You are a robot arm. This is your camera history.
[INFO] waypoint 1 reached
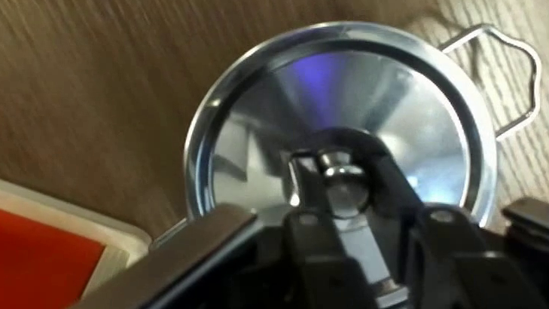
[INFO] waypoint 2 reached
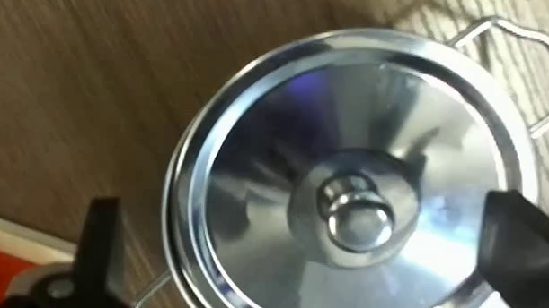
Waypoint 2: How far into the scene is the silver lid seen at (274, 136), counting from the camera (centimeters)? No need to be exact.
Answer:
19 centimeters
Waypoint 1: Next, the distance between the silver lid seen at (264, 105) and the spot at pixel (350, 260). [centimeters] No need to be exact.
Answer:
9 centimeters
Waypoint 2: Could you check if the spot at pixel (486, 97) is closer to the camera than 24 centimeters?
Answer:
yes
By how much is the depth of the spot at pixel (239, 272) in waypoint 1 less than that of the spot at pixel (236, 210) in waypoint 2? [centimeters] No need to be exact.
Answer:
8 centimeters
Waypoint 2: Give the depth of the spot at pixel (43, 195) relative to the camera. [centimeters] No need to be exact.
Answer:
22 centimeters
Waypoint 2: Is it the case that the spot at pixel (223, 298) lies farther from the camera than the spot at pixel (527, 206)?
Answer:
yes
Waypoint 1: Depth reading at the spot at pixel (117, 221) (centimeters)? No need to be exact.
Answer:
22 centimeters
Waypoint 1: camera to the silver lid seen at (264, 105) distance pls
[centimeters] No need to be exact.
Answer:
19 centimeters
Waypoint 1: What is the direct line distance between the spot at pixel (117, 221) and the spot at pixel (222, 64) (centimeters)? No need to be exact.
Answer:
8 centimeters
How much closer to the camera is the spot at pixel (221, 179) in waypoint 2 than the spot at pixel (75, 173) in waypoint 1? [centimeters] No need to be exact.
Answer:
3 centimeters
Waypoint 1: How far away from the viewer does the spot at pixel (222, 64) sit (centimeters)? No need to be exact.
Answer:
20 centimeters
